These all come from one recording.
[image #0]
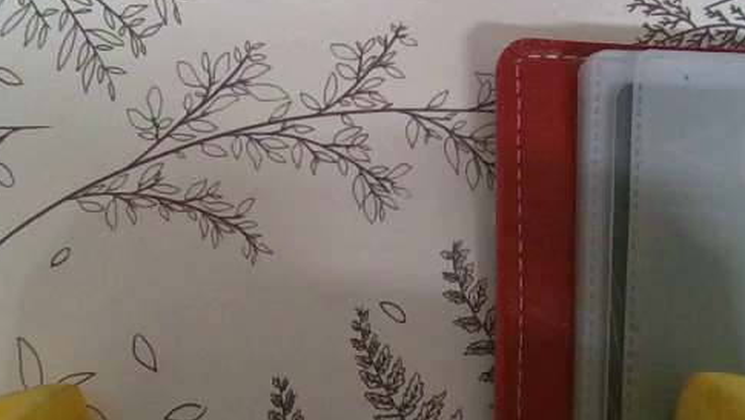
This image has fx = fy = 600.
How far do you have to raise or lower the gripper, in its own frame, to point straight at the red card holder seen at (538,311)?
up 1.1 cm
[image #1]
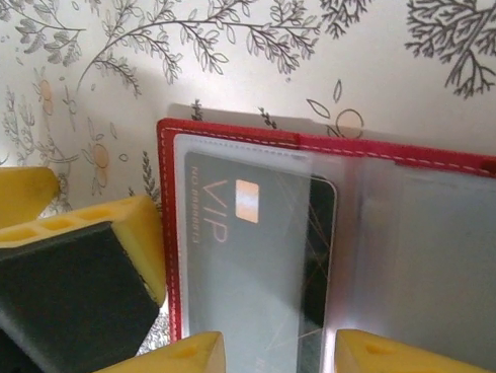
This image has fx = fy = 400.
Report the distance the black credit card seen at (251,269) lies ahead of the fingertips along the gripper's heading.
~2.9 cm
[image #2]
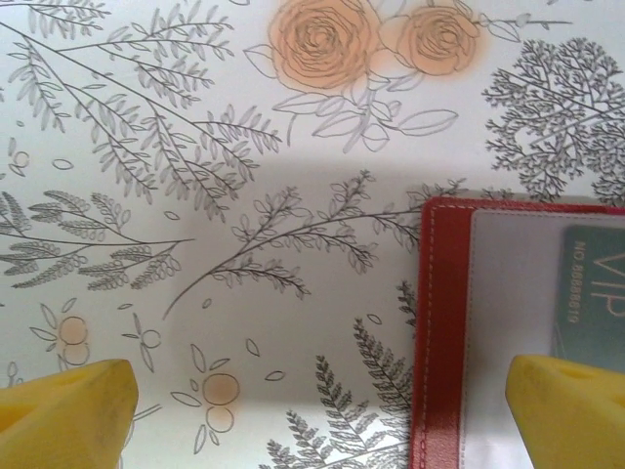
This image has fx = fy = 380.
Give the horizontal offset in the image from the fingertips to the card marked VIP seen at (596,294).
right 8.6 cm
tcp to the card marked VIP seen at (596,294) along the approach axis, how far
~2.9 cm
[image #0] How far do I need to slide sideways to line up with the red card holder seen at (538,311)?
right 2.5 cm
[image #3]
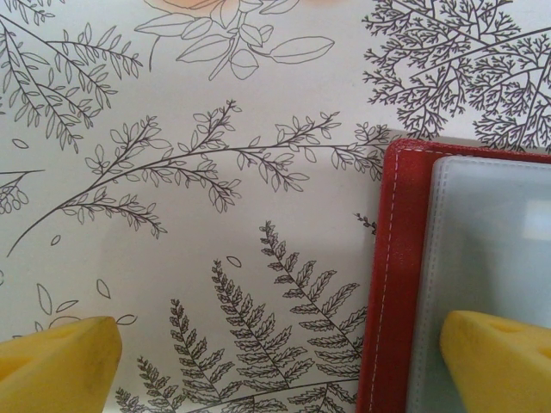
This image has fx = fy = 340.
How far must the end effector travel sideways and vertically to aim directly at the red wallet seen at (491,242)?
right 5.7 cm; up 2.3 cm
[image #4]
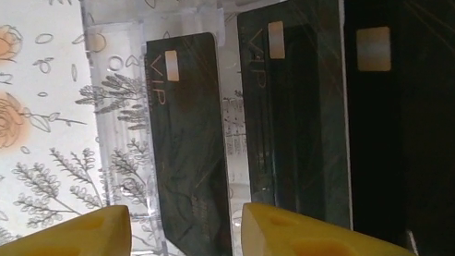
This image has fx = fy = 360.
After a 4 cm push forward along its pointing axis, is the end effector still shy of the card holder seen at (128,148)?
yes
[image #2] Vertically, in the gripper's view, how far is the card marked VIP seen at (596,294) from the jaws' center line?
up 0.4 cm
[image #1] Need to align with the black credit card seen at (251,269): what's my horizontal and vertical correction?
left 0.8 cm; up 0.2 cm
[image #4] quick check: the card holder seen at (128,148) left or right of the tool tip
left
